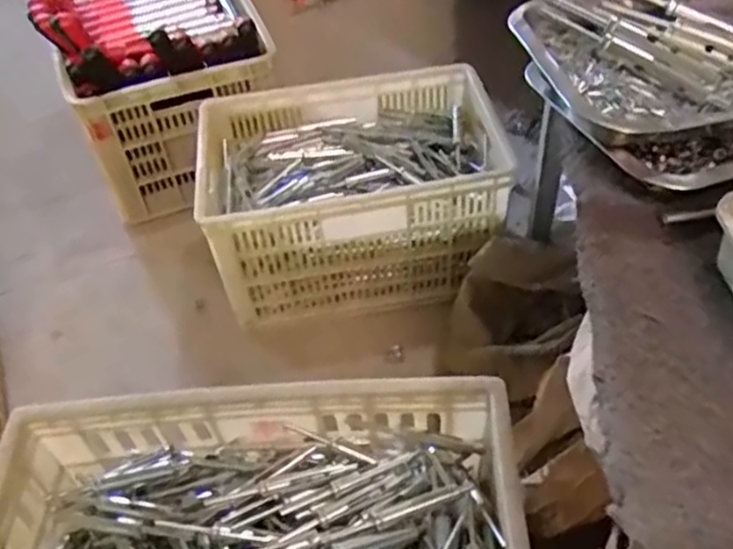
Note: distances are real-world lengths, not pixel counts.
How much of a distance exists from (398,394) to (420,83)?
63.9cm

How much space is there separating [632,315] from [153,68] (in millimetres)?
1010

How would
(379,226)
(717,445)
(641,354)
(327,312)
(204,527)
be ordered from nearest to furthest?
(717,445), (641,354), (204,527), (379,226), (327,312)

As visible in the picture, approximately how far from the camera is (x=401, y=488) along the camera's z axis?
2.311 ft

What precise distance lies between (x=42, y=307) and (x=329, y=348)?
0.516 m

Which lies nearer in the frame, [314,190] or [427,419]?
[427,419]

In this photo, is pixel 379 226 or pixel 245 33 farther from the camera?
pixel 245 33

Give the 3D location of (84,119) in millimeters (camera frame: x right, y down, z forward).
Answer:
(-495, -272, 1236)

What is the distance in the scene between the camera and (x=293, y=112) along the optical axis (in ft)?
3.841

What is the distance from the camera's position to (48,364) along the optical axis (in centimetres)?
125.5

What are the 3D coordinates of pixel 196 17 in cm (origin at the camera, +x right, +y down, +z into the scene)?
(-30.8, -46.5, 126.7)

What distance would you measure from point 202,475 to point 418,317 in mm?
523

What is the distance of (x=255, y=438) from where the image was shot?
0.750 metres

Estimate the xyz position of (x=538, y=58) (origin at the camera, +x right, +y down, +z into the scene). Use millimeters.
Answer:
(119, -150, 479)

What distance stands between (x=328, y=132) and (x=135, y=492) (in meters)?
0.655

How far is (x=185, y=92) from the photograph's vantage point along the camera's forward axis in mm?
1134

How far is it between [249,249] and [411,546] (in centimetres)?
48.4

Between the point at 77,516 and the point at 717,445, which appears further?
the point at 77,516

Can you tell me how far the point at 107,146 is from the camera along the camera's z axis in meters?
1.286

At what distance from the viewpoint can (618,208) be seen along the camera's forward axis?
0.454 meters

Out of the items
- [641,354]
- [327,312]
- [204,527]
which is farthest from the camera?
[327,312]

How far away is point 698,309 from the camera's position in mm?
403

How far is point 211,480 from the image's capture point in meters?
0.746
